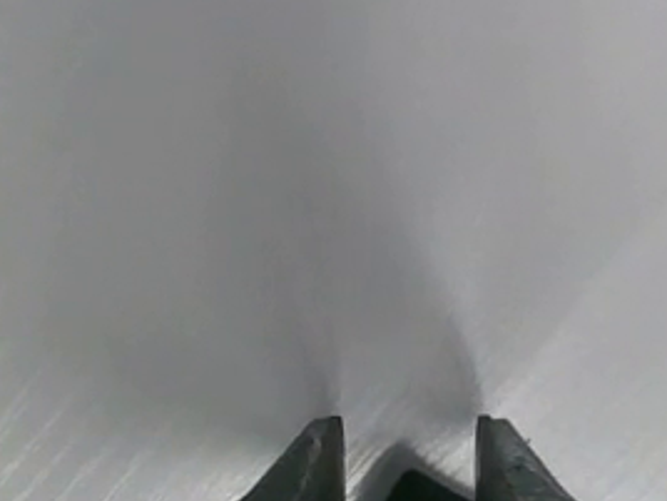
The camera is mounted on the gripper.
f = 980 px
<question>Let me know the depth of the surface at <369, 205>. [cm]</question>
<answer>About 14.3 cm</answer>
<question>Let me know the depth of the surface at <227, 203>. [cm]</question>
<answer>About 14.1 cm</answer>
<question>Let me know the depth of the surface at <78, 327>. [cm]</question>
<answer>About 14.4 cm</answer>
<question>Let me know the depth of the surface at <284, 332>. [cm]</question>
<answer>About 14.7 cm</answer>
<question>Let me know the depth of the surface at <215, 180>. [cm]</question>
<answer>About 14.0 cm</answer>
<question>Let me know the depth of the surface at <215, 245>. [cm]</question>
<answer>About 14.3 cm</answer>
